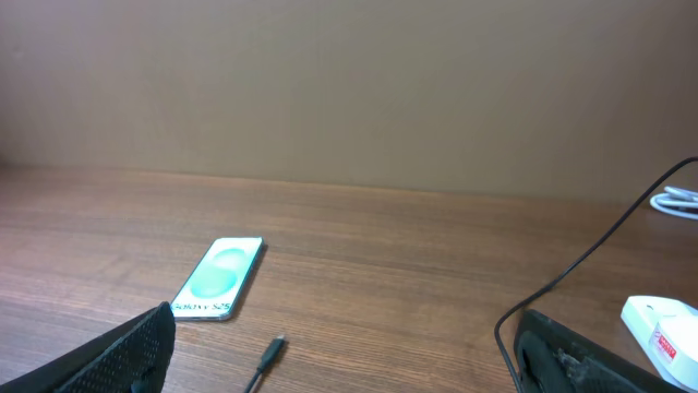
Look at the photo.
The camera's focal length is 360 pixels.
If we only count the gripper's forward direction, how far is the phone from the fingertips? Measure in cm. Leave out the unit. 21.7
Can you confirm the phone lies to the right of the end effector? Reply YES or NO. NO
